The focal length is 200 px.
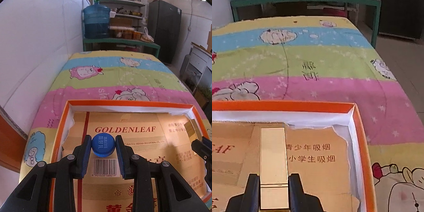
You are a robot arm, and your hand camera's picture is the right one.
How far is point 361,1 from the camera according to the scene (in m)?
0.95

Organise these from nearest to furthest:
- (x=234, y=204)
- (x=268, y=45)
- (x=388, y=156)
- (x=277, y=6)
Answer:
(x=234, y=204) < (x=388, y=156) < (x=268, y=45) < (x=277, y=6)

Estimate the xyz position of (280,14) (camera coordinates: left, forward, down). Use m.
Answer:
(0.308, 1.637, -0.850)

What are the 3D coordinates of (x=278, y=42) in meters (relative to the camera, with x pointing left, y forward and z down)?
(0.082, 0.411, -0.142)

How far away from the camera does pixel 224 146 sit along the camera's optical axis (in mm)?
188

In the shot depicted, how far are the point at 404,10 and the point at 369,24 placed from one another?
464mm

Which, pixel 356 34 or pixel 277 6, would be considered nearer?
pixel 356 34

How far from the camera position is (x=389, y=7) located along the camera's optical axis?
1773 mm

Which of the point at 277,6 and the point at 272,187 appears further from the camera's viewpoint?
the point at 277,6

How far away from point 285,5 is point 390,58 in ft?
3.37

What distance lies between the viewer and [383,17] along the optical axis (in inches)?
72.80

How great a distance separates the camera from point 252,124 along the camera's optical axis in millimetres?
215

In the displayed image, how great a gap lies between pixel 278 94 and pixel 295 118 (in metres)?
0.07

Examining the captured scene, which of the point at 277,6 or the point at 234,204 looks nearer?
the point at 234,204

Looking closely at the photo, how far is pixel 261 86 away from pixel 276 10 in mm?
1626

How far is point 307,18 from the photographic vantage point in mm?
570

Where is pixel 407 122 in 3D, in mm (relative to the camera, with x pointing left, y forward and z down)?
(-122, 244, 18)

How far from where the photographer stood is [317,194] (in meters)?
0.16

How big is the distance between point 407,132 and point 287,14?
1.69 meters

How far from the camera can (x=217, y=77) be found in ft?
0.98

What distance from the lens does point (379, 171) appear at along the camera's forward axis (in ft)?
0.61

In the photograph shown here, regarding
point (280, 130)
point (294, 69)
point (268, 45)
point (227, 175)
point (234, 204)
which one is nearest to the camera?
point (234, 204)

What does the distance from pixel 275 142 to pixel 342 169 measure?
0.263 ft
